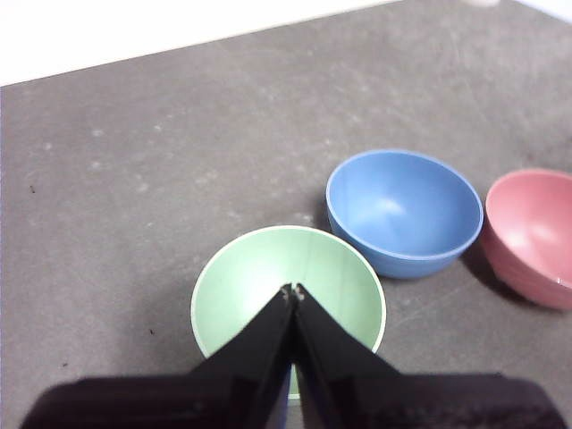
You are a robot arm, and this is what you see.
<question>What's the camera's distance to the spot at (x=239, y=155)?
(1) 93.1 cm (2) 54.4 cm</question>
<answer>2</answer>
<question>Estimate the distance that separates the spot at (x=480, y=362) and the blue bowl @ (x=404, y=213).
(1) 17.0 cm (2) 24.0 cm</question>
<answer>1</answer>
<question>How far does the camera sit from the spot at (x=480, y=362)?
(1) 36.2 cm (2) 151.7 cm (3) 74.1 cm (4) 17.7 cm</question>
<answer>1</answer>
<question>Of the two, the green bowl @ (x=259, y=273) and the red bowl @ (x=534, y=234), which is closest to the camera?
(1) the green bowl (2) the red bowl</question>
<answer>1</answer>
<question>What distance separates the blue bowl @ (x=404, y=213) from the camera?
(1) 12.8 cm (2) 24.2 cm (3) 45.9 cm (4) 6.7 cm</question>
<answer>3</answer>
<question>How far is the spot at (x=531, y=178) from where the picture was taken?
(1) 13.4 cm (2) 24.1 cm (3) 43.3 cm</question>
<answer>3</answer>
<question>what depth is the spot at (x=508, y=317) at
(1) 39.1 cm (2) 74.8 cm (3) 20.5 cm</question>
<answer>1</answer>
